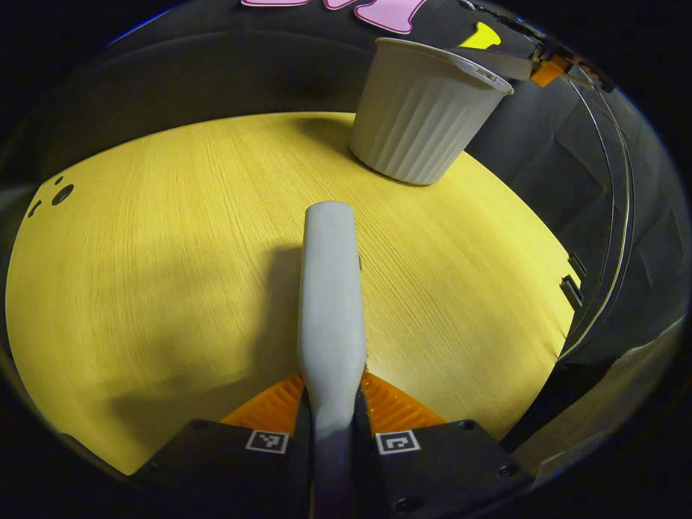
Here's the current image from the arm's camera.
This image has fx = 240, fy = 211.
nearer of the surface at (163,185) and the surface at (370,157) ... the surface at (163,185)
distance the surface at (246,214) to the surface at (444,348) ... 8 inches
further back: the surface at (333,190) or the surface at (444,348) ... the surface at (333,190)
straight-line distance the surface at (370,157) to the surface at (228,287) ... 9 inches
